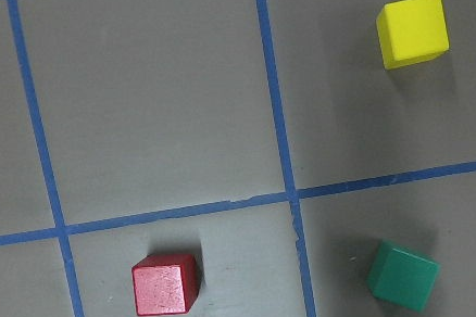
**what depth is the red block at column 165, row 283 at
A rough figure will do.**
465 mm.

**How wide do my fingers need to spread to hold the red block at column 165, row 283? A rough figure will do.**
63 mm.

